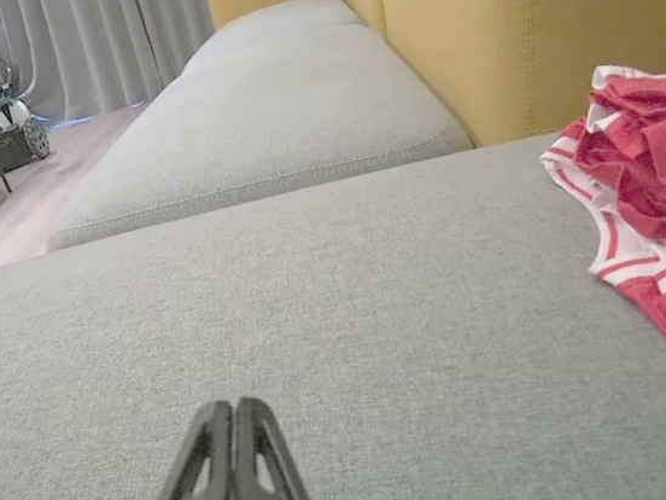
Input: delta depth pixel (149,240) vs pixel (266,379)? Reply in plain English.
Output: Around 20.9 cm, I think.
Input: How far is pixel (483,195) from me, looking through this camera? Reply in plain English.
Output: Close to 43.2 cm.
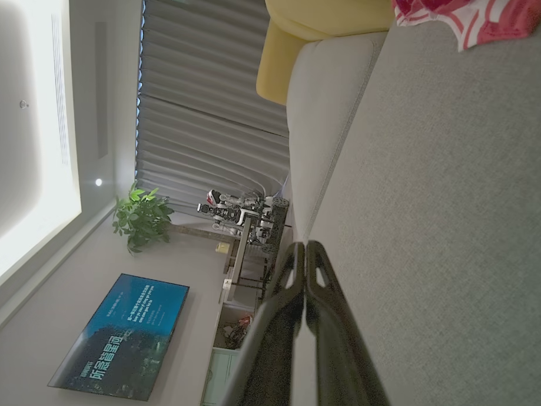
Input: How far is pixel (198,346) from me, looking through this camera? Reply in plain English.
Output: Close to 281.7 cm.
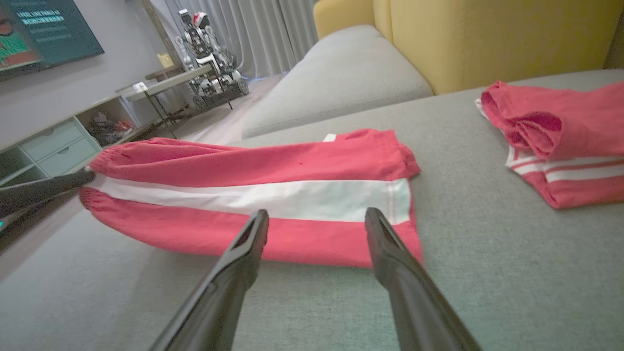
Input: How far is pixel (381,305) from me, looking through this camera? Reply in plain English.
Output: Close to 16.7 cm.
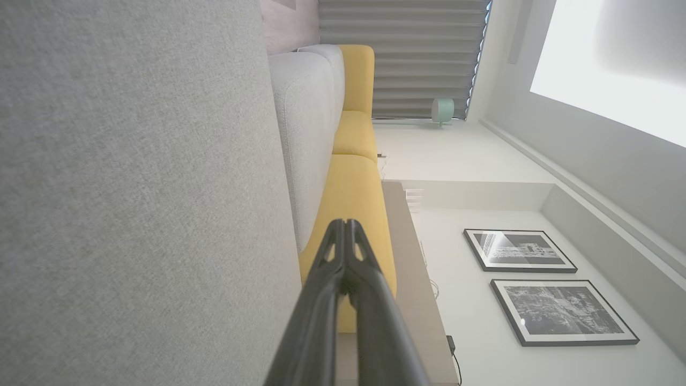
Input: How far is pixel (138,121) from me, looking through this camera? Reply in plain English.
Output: Close to 14.5 cm.
